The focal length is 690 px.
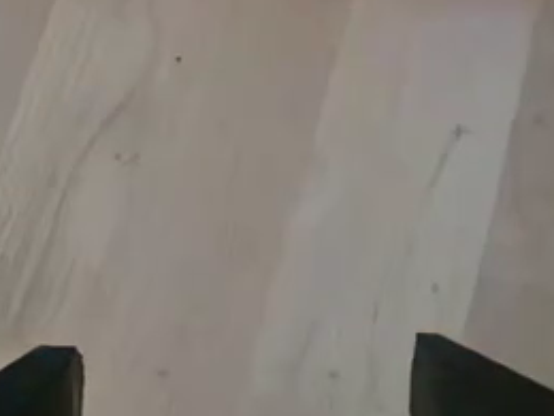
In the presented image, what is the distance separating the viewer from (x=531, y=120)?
0.18 meters

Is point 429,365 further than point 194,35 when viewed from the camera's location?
No

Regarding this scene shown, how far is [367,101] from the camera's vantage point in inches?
7.40

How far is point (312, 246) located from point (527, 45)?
7.3 centimetres

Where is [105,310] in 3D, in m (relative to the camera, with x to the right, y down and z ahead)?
(-0.047, 0.028, 0.184)

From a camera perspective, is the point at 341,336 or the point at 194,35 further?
the point at 194,35

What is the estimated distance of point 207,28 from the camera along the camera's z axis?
0.20 m

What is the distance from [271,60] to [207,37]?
21 mm

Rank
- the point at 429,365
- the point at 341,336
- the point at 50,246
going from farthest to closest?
1. the point at 50,246
2. the point at 341,336
3. the point at 429,365

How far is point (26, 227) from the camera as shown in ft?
0.65

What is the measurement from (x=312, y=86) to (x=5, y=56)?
101 millimetres

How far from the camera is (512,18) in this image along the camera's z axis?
187 mm

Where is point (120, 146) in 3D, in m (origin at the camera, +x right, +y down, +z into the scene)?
(-0.046, -0.018, 0.199)

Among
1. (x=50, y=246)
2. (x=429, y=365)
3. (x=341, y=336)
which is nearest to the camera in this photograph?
(x=429, y=365)

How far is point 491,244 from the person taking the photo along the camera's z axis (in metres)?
0.17

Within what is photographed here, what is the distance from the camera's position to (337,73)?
0.19 m

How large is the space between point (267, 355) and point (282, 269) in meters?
0.02

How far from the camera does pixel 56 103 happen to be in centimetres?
20.7

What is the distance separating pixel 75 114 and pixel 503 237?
124mm

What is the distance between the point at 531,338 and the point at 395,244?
37 mm

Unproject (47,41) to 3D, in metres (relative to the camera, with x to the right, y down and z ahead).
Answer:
(-0.073, -0.053, 0.215)

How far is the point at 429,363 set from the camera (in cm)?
10.2

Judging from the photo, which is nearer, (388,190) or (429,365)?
(429,365)
